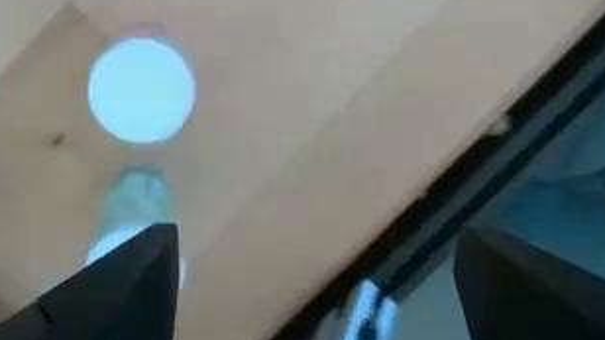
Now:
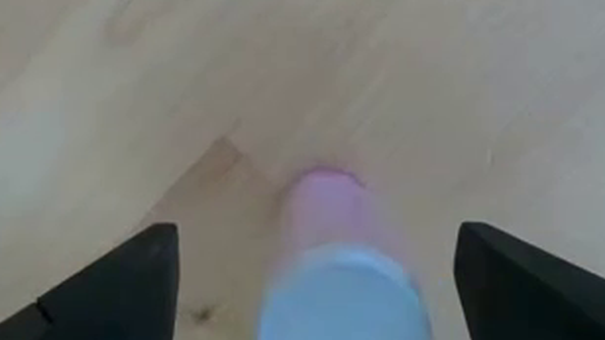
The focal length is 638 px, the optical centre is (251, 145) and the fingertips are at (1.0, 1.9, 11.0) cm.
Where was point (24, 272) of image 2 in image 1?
out of view
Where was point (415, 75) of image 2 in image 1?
out of view
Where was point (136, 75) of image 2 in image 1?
out of view
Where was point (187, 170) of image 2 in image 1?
[41, 27]
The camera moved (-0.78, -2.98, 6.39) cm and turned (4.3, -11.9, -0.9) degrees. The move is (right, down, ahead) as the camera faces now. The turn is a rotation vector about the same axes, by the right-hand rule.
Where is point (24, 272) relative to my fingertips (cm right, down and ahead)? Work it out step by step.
In image 1: out of view, so can't triangulate
Estimated depth ≈ 16.6 cm
Right of the camera = (x - centre x) × depth / focal length = (24 - 251) × 16.6 / 638 = -5.9 cm
Down from the camera = (y - centre y) × depth / focal length = (272 - 145) × 16.6 / 638 = 3.3 cm
From the fingertips = (right, down, depth) - fingertips = (-5.9, 3.3, 16.6) - (1.0, 1.9, 11.0) = (-6.9, 1.4, 5.6) cm
Is that point where the fingertips would close? no
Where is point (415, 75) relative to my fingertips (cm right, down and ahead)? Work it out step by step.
In image 1: out of view, so can't triangulate
Estimated depth ≈ 14.9 cm
Right of the camera = (x - centre x) × depth / focal length = (415 - 251) × 14.9 / 638 = 3.8 cm
Down from the camera = (y - centre y) × depth / focal length = (75 - 145) × 14.9 / 638 = -1.6 cm
From the fingertips = (right, down, depth) - fingertips = (3.8, -1.6, 14.9) - (1.0, 1.9, 11.0) = (2.8, -3.5, 3.9) cm
Is that point where the fingertips would close? no
